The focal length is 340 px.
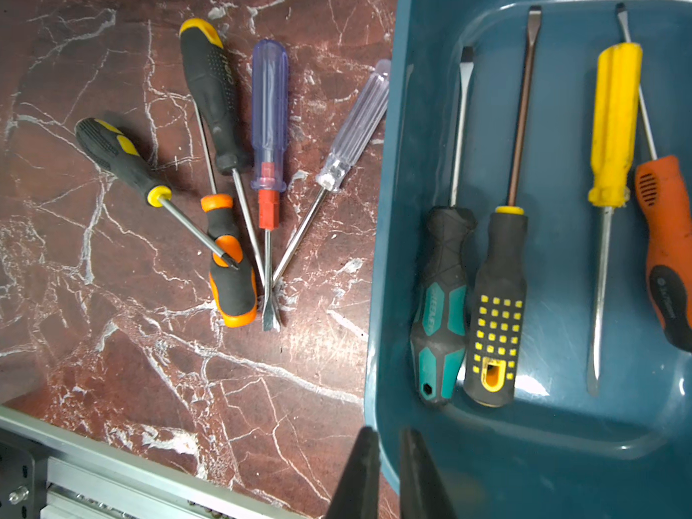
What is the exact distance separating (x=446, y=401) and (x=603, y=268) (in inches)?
4.02

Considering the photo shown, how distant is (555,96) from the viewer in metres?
0.161

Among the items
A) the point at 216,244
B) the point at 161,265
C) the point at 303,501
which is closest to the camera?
the point at 216,244

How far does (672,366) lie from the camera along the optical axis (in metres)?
0.150

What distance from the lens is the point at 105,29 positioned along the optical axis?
0.264 meters

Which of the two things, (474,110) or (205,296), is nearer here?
(474,110)

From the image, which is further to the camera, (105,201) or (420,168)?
(105,201)

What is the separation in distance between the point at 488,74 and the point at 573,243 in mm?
95

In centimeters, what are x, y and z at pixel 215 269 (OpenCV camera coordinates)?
(-7.9, 0.6, 21.9)

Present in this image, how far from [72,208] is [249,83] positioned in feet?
0.581

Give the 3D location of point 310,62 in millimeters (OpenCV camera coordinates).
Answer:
(-20, -114, 211)

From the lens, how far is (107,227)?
28.0cm

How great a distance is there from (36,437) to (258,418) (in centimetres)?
22.3

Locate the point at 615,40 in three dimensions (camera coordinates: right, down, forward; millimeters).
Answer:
(133, -101, 149)

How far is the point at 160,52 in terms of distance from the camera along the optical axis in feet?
0.817

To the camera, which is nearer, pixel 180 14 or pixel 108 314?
pixel 180 14

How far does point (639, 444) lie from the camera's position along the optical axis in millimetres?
156

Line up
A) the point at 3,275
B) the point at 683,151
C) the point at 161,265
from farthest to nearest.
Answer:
the point at 3,275, the point at 161,265, the point at 683,151

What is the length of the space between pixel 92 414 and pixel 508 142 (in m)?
0.367

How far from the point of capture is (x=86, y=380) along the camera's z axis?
30.2 cm

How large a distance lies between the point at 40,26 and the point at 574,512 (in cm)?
45.3

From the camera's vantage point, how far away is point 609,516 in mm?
134

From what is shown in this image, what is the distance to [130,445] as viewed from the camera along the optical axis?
29.3cm
